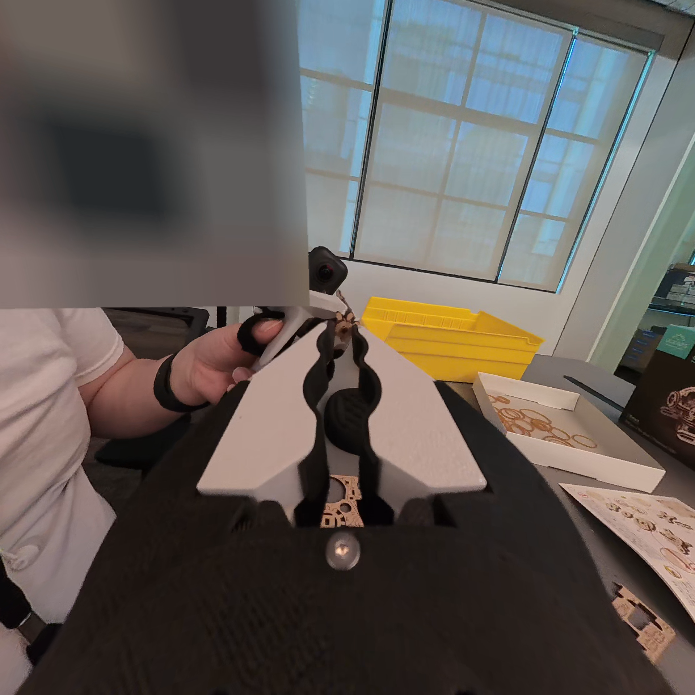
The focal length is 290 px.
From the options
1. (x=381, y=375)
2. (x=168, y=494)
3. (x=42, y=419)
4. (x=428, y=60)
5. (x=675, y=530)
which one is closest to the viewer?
(x=168, y=494)

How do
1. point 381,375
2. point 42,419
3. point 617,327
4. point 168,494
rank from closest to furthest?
point 168,494, point 381,375, point 42,419, point 617,327

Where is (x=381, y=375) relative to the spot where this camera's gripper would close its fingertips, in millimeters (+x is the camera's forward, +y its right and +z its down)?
(-56, 13, 23)

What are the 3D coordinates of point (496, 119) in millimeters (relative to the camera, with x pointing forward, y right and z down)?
(2587, 1325, -2019)

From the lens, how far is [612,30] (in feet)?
7.747

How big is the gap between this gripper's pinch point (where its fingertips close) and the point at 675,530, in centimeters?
38.5

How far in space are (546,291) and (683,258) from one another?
151.2 cm

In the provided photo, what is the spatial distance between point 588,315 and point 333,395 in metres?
3.614

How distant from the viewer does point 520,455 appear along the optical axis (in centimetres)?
7.1

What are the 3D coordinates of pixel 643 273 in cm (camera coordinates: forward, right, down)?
(277.2, 281.7, -70.4)

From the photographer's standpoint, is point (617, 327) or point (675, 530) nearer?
point (675, 530)

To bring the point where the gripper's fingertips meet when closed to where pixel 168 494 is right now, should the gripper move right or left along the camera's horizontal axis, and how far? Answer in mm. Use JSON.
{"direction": "left", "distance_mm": 37}

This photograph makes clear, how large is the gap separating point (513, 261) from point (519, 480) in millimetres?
3541

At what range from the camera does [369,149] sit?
2579 mm

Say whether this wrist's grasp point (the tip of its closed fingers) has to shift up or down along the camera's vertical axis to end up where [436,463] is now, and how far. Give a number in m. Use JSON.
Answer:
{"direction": "down", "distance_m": 0.041}

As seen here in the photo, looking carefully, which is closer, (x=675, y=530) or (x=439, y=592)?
(x=439, y=592)

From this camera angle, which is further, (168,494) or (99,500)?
(99,500)

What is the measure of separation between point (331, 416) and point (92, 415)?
291mm

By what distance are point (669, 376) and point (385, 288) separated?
8.504 ft

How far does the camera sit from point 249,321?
22.4cm

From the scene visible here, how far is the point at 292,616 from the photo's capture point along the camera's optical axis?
4.3 cm

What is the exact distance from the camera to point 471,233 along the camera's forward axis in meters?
2.904

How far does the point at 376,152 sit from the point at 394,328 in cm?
272.0

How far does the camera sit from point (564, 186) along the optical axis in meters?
2.828

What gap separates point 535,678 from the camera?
0.124 ft

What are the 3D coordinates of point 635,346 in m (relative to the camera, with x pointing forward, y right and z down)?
(3.064, 3.030, -0.006)

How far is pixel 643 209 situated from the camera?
2.597 metres
